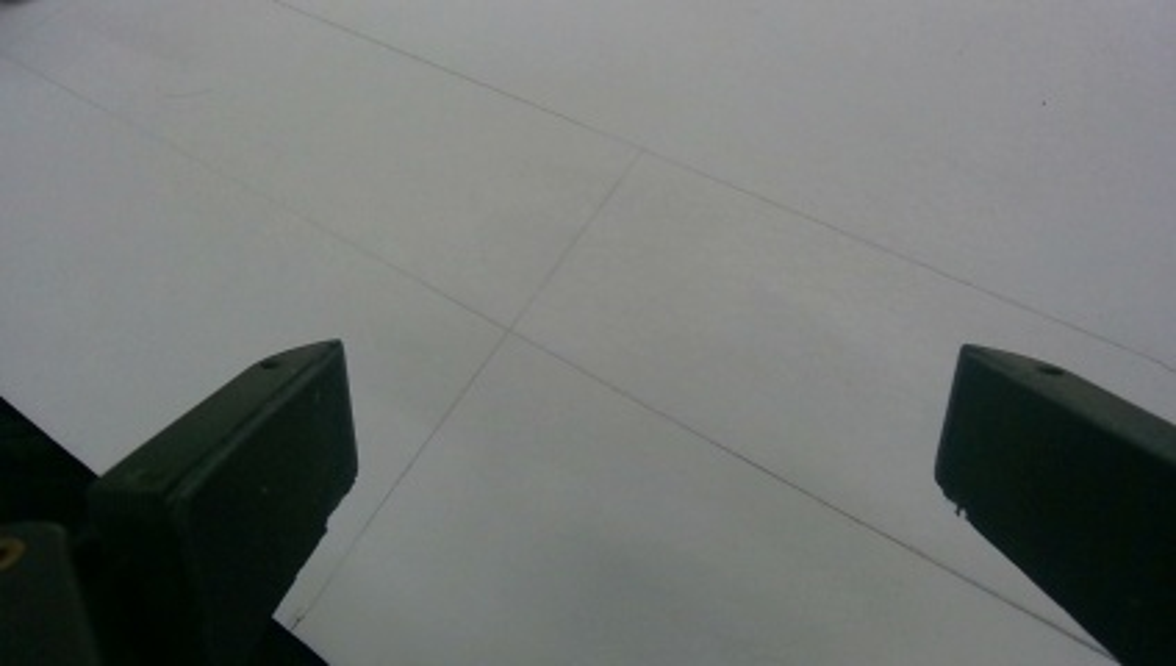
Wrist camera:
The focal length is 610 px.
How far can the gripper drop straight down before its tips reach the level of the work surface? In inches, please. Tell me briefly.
The drop is 3.2 inches.
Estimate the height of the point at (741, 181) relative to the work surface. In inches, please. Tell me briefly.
Its height is 0.0 inches.
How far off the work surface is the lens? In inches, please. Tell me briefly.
The camera is at 7.3 inches.
